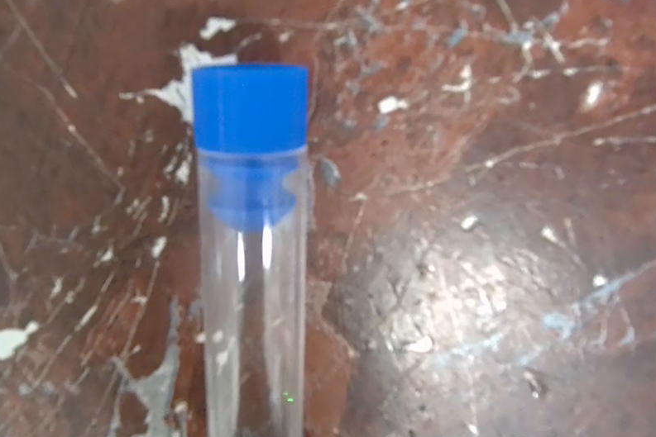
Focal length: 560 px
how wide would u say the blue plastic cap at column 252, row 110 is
1.6cm

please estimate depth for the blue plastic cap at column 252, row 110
7.9cm

